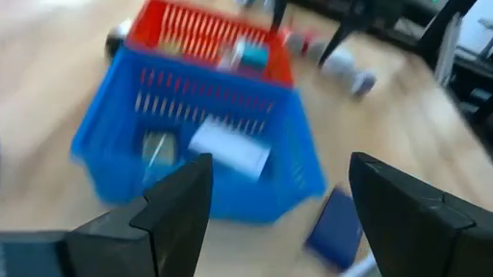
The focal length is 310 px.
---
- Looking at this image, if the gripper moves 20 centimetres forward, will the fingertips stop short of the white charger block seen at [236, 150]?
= No
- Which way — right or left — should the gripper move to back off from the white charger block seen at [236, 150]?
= right
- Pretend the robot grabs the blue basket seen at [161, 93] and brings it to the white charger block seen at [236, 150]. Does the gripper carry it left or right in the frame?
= right
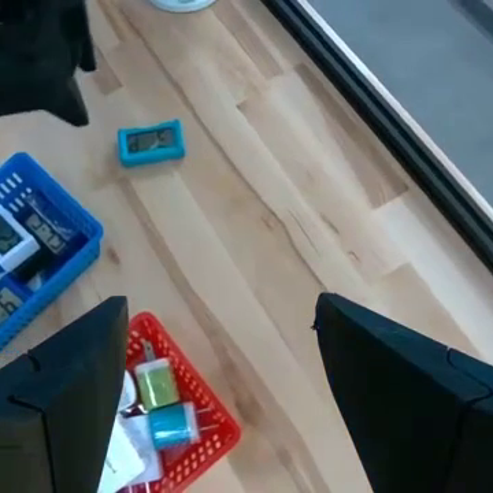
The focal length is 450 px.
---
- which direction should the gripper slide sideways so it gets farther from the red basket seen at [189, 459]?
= right
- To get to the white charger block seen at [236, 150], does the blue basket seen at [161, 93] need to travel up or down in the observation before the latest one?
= down
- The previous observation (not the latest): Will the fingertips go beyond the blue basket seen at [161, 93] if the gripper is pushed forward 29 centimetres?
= Yes
